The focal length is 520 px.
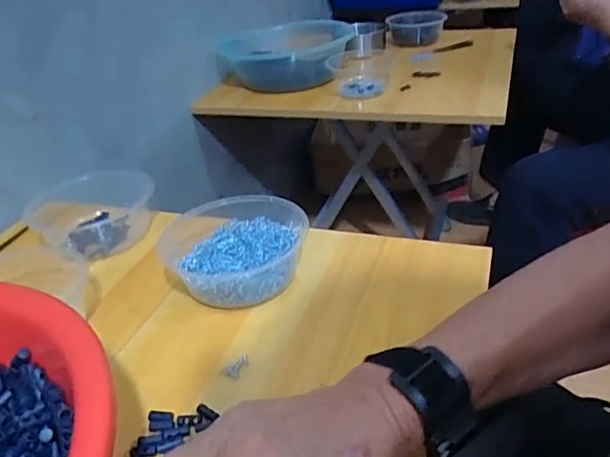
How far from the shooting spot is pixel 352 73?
1017 mm

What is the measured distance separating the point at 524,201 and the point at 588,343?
54.7 centimetres

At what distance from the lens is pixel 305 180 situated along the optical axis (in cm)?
159.8

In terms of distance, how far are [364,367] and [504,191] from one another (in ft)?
1.962

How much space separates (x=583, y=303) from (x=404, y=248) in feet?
0.810

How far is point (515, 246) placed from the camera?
85.3 centimetres

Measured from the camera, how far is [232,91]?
1.102m

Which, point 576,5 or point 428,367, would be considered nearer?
point 428,367

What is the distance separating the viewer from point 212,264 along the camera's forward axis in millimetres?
527

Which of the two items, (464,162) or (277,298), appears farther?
(464,162)

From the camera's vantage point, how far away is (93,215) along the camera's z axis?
2.220 feet

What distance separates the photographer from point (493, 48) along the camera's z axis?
3.780ft

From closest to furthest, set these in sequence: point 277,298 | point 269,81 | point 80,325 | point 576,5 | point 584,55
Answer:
1. point 80,325
2. point 277,298
3. point 576,5
4. point 269,81
5. point 584,55

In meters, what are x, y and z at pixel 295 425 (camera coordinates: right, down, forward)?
(-0.005, 0.102, 0.268)

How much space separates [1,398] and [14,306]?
0.197ft

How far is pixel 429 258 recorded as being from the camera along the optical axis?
0.535 m

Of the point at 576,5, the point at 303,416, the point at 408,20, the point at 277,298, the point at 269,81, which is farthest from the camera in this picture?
the point at 408,20

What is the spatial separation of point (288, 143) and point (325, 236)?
2.910ft

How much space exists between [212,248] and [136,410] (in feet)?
0.640

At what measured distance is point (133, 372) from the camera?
43.6 cm

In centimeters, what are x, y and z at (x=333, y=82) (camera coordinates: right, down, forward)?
(5.7, -29.1, 103.6)

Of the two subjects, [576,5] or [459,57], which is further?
[459,57]

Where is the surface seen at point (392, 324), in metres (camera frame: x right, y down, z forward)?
(0.079, 0.087, 0.469)
